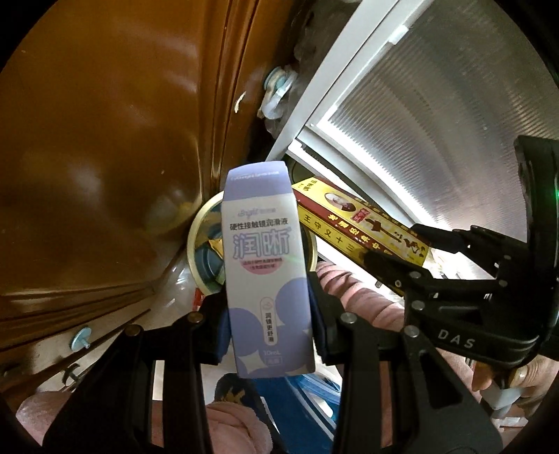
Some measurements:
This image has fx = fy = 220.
### does the spot at (350,281) exceed 30 cm in distance from the camera
Return JSON.
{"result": true}

### does the spot at (303,400) exceed 20 cm in distance from the camera
Return JSON.
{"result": true}

### does the spot at (276,368) exceed 4.4 cm in distance from the camera
Return JSON.
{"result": true}

